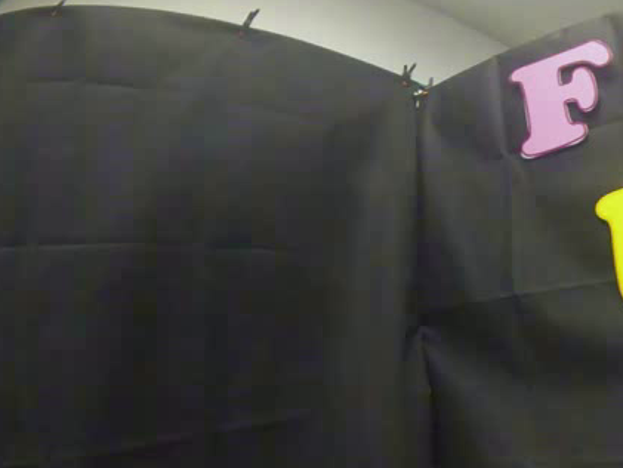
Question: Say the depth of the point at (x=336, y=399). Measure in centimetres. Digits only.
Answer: 89.1

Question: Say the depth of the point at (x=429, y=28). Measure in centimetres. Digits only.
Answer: 215.3

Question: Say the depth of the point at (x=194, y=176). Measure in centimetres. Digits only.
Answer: 93.2

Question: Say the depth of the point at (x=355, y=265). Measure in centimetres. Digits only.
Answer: 103.0

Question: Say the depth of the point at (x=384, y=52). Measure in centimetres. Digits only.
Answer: 190.0

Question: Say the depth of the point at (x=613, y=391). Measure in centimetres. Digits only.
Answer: 66.7

